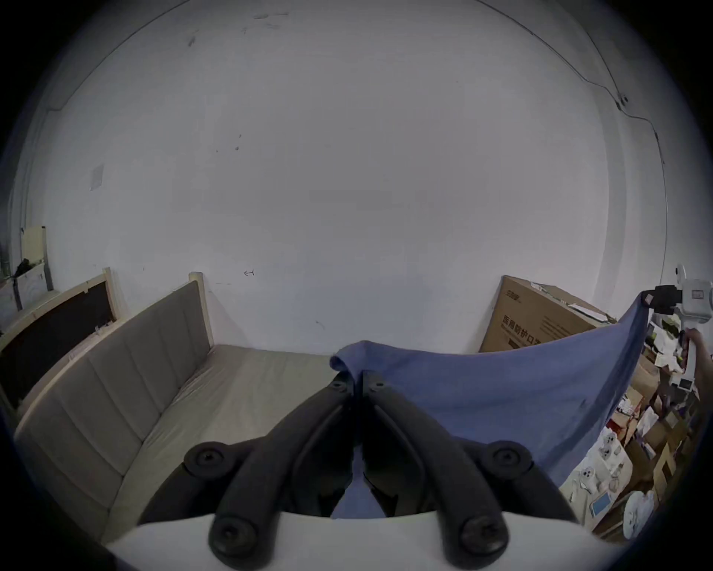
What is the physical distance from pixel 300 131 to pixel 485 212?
0.884 metres

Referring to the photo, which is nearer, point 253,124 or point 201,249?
point 253,124

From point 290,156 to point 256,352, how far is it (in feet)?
2.940

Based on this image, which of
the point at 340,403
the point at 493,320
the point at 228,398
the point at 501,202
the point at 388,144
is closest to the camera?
the point at 340,403

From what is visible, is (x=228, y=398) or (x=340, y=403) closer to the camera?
(x=340, y=403)

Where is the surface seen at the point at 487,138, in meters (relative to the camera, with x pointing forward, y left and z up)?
(0.713, -0.615, 0.699)

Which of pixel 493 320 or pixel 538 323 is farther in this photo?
pixel 493 320

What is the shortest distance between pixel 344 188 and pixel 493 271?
0.825m

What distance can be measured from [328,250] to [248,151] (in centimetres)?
55.0

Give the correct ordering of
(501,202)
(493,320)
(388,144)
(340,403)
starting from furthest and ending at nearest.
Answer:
1. (493,320)
2. (501,202)
3. (388,144)
4. (340,403)

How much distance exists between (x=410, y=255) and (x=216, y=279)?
88.8cm

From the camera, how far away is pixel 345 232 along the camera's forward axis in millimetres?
827

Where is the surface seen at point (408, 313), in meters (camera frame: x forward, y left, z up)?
(0.968, -0.243, -0.128)

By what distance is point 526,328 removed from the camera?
75.7cm

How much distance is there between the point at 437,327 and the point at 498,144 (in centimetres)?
98.3

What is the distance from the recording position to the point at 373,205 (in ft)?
2.627

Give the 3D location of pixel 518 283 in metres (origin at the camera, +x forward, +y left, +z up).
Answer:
(0.842, -0.796, 0.018)

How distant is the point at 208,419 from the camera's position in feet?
1.680

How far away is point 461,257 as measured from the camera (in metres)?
0.900

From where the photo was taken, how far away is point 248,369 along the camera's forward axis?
81.0 centimetres

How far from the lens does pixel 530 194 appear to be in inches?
31.63

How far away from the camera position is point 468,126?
2.276 feet

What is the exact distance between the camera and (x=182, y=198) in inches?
27.56
